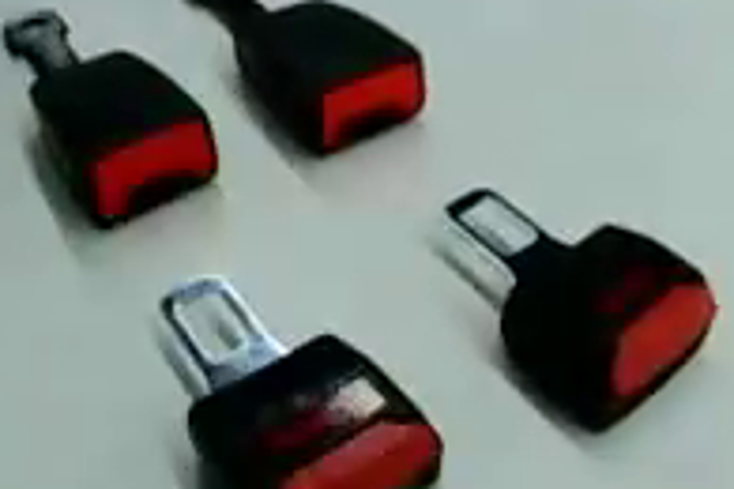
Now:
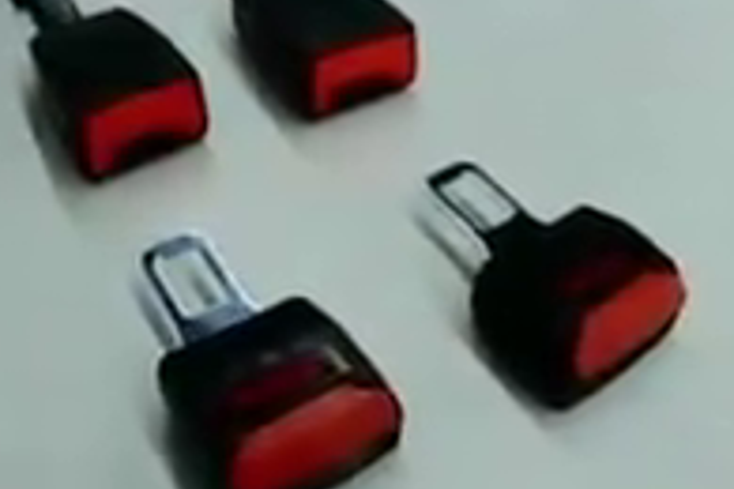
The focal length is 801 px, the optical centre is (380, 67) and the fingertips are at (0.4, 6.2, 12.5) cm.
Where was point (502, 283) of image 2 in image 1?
[530, 308]
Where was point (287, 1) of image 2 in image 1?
[289, 36]
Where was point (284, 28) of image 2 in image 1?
[287, 62]
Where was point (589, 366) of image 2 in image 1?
[625, 385]
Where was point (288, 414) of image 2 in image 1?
[326, 456]
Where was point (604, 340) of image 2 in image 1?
[638, 358]
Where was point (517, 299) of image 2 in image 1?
[546, 322]
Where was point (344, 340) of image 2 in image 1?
[377, 375]
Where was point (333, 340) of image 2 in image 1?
[366, 376]
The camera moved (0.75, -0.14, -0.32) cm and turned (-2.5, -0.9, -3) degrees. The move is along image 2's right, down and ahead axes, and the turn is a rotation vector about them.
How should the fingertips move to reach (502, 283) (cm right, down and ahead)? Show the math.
In image 1: (530, 308)
Lens distortion: too large to triangulate
Depth ≈ 21.7 cm
Right of the camera ≈ 3.4 cm
Down from the camera ≈ 6.1 cm
Offset = (right, down, depth) − fingertips = (3.4, 6.1, 21.7) − (0.4, 6.2, 12.5) = (3.0, -0.1, 9.2) cm
Between the fingers? no
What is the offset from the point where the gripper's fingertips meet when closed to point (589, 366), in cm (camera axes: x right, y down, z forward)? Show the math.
In image 1: (625, 385)
Lens distortion: too large to triangulate
Depth ≈ 20.1 cm
Right of the camera ≈ 5.6 cm
Down from the camera ≈ 8.1 cm
Offset = (right, down, depth) − fingertips = (5.6, 8.1, 20.1) − (0.4, 6.2, 12.5) = (5.2, 1.9, 7.6) cm
Between the fingers? no
